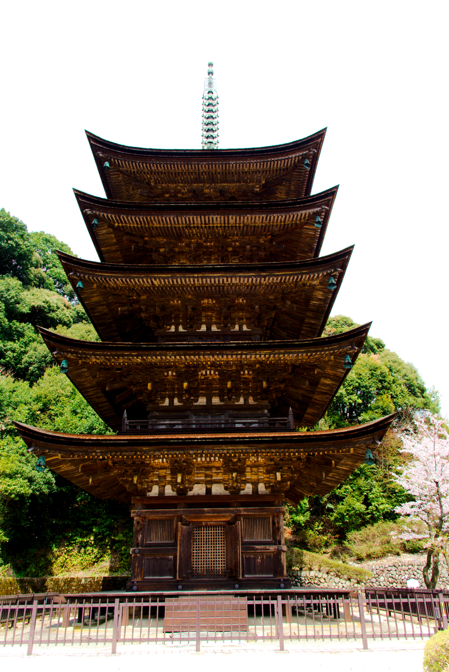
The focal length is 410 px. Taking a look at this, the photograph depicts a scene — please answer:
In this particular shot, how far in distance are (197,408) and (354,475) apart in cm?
2349

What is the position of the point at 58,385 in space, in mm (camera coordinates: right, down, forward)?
(-13788, 4109, 33906)

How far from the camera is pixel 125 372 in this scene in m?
13.8

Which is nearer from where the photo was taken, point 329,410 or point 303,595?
point 303,595

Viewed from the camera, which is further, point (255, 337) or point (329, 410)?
point (329, 410)

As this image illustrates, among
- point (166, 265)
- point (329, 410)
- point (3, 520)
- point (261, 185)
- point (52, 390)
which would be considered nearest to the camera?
point (166, 265)

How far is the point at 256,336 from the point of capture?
15.3m

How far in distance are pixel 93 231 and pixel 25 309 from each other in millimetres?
31089

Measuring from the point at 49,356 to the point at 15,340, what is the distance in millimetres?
3953

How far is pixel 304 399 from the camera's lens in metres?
15.6

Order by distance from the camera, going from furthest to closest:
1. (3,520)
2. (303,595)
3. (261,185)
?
(3,520) → (261,185) → (303,595)

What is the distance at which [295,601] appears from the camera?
9117mm

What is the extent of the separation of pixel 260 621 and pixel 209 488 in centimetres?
385

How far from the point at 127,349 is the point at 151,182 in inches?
335

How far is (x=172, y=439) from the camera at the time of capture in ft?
38.7

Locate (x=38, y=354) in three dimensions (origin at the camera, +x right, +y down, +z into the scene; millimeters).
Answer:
(-17966, 1788, 39500)

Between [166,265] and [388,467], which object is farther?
[388,467]

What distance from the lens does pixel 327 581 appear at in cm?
2592

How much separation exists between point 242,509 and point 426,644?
695cm

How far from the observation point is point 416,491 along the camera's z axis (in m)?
26.2

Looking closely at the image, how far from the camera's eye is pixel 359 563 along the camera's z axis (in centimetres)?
2738

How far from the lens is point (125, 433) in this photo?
13.4 metres

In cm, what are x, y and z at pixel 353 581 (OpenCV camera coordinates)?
(811, 1543, 2564)
